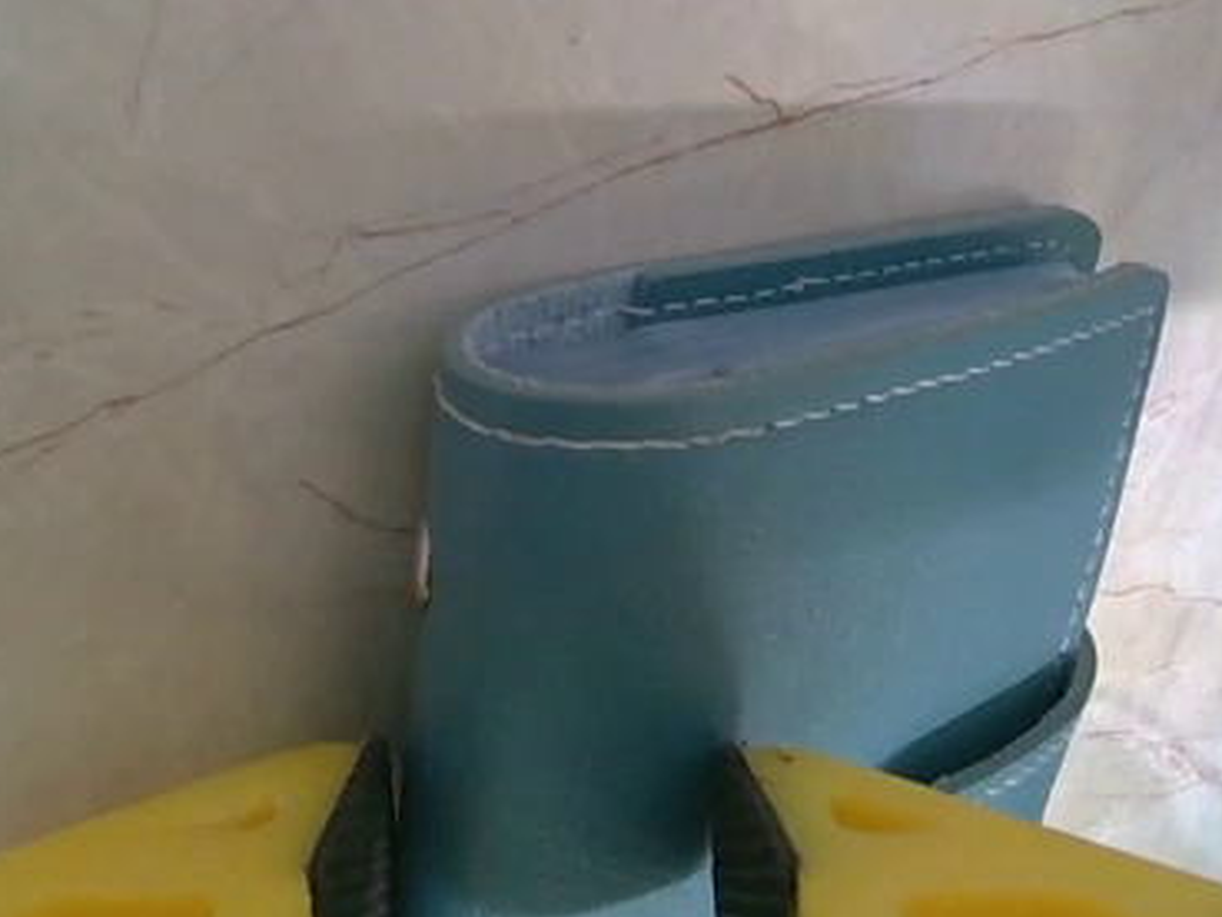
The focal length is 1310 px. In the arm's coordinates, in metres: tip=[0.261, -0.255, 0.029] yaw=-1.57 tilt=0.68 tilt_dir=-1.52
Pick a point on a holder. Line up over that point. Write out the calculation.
Holder: at (798, 483)
Where the gripper would land: (556, 813)
Error right in the image ~ 0.015 m
Error up in the image ~ 0.025 m
Image right, in the arm's axes = (cos(yaw), sin(yaw)) = (cos(-1.57), sin(-1.57)) = (0.001, -1.000)
Image up, in the arm's axes = (-sin(yaw), cos(yaw)) = (1.000, 0.001)
Move = error right * image right + error up * image up = 0.015 * (0.001, -1.000) + 0.025 * (1.000, 0.001) = (0.025, -0.015) m
Goal = tip + move = (0.261, -0.255) + (0.025, -0.015) = (0.286, -0.270) m
Length of the move = sqrt(0.025**2 + (-0.015)**2) = 0.029 m
Already lined up (within 0.02 m)? 0.029 >= 0.02, so no
